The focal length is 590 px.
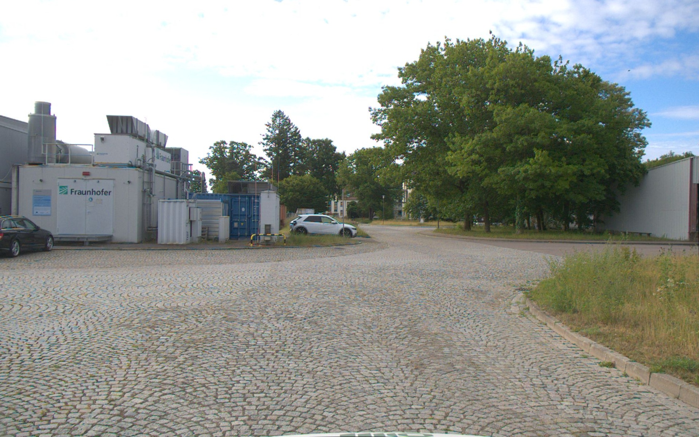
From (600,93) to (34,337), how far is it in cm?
5137

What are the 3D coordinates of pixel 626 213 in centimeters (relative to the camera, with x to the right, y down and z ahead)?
(2250, -12, 4871)

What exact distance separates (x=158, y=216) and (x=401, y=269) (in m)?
14.8

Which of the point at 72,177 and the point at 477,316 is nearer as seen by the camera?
the point at 477,316

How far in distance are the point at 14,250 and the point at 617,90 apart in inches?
1883

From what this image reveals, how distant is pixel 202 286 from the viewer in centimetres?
1268

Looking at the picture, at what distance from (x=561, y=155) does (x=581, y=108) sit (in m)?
5.97

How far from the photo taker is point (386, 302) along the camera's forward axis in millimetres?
11335

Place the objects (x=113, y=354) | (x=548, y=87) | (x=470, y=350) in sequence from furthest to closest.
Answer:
(x=548, y=87)
(x=470, y=350)
(x=113, y=354)

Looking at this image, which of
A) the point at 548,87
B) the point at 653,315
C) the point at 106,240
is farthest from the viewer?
the point at 548,87

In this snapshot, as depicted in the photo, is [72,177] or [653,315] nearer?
[653,315]

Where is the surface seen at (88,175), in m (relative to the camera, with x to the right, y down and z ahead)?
(-12.76, -1.80, 28.15)

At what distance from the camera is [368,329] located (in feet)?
27.7

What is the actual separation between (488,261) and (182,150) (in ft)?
78.7

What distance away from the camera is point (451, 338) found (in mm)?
8119

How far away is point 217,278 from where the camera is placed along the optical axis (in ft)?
47.8

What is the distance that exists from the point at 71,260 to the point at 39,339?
51.4ft

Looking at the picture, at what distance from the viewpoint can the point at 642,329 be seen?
322 inches

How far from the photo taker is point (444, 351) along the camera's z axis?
733 centimetres

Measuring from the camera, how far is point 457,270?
61.1 feet

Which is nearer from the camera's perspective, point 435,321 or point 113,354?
point 113,354

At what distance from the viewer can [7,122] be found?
94.2 ft

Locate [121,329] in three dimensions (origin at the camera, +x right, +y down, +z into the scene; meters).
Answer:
(-3.13, 1.46, 7.89)
